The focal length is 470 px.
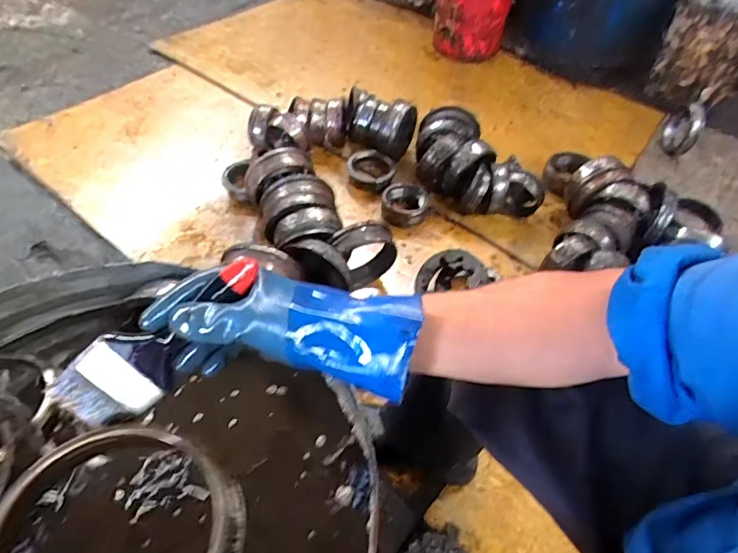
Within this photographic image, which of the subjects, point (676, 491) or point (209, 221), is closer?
point (676, 491)

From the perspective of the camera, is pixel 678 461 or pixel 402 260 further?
pixel 402 260

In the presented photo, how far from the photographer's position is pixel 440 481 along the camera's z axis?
33.90 inches

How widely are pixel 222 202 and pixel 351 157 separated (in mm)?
420

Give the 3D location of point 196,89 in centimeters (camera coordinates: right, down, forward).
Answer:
(-63.8, -68.7, 180.7)

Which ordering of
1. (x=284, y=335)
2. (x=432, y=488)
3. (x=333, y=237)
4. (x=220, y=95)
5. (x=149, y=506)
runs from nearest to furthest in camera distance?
(x=284, y=335)
(x=149, y=506)
(x=432, y=488)
(x=333, y=237)
(x=220, y=95)

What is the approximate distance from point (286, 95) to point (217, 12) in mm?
940

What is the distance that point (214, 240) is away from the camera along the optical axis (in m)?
1.27

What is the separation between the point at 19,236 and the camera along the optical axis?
46.93 inches

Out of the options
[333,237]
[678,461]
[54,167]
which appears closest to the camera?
[678,461]

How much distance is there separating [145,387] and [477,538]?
2.176 feet

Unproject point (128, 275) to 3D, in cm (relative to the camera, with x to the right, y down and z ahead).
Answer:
(-31.5, -0.1, 62.3)

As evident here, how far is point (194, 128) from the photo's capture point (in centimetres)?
161.3

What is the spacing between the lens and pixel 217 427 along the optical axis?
55.5 centimetres

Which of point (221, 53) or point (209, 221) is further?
point (221, 53)

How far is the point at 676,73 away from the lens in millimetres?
1758

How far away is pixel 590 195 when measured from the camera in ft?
4.16

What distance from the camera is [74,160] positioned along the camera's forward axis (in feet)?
4.77

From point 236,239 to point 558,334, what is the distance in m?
1.05

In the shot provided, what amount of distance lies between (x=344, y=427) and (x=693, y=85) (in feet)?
6.00

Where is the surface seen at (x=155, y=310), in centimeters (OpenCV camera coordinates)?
(-17.4, 2.9, 38.8)

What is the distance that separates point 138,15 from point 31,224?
150.4 cm

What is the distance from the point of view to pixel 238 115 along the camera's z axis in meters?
1.76
